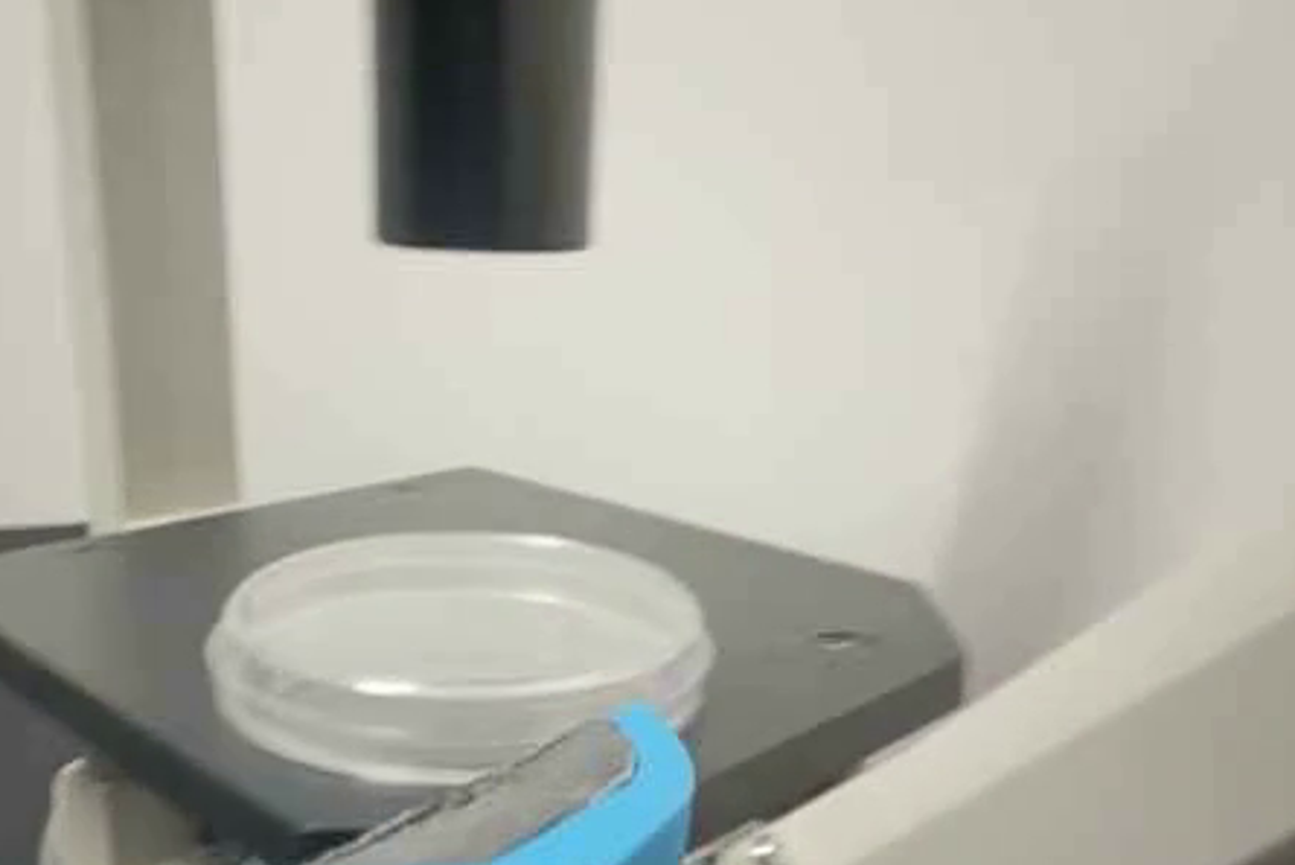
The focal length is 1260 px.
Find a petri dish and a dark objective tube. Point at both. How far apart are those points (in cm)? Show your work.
Petri dish: at (458, 642), depth: about 23.8 cm
Dark objective tube: at (487, 53), depth: about 22.9 cm
Offset across the image: about 10.7 cm
Depth offset = 23.8 - 22.9 = 0.9 cm
Total distance = sqrt(offset across the image^2 + depth offset^2) = sqrt(10.7^2 + 0.9^2) = 10.7 cm
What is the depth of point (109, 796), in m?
0.32
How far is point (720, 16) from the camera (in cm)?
43.8
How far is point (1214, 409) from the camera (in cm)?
34.8
